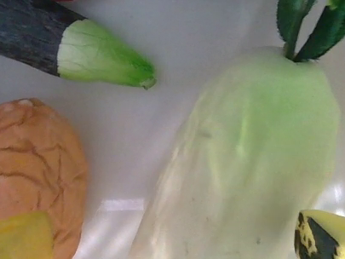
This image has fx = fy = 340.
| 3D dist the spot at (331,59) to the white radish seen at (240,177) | 66 millimeters |
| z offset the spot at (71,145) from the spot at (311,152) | 33 millimeters |
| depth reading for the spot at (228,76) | 92 millimeters |
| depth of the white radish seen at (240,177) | 89 millimeters |
